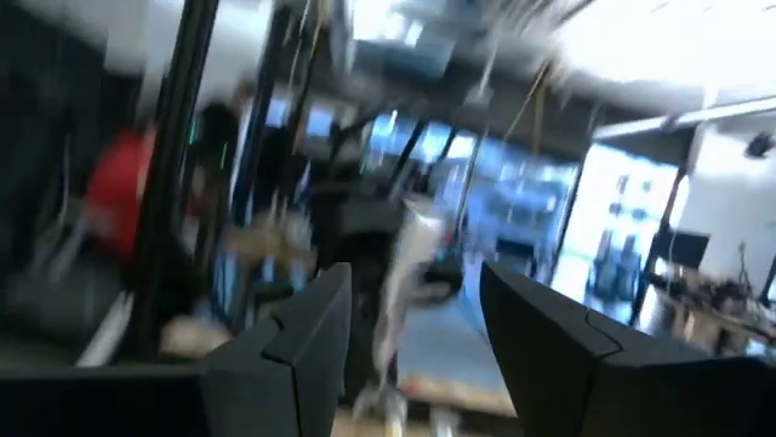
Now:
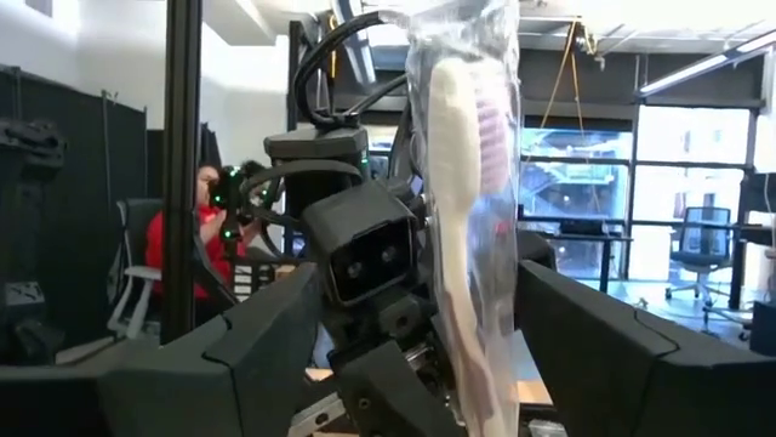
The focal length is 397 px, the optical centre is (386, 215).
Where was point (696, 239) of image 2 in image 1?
[610, 276]
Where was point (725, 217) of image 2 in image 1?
[637, 261]
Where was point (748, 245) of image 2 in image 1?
[649, 290]
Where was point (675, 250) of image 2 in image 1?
[591, 283]
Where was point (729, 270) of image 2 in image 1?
[629, 308]
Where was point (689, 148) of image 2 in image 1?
[623, 191]
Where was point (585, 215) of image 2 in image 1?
[520, 238]
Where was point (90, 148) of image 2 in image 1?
[37, 71]
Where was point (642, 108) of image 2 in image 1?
[591, 149]
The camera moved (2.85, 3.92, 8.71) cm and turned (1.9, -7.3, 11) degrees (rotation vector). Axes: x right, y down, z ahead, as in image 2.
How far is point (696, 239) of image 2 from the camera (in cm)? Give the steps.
Match in image 1: (610, 276)
Lens distortion: small
With the camera's turn undone = (610, 276) rotated by (-1.9, 7.3, -11) degrees = (693, 242)
Shift in x = 693 - 696 = -3 px, too small to triangulate
Depth by eye ~ 408.4 cm
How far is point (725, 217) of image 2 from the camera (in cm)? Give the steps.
Match in image 1: (637, 261)
Lens distortion: small
With the camera's turn undone = (637, 261) rotated by (-1.9, 7.3, -11) degrees = (721, 221)
Shift in x = 721 - 725 = -4 px, too small to triangulate
Depth by eye ~ 405.4 cm
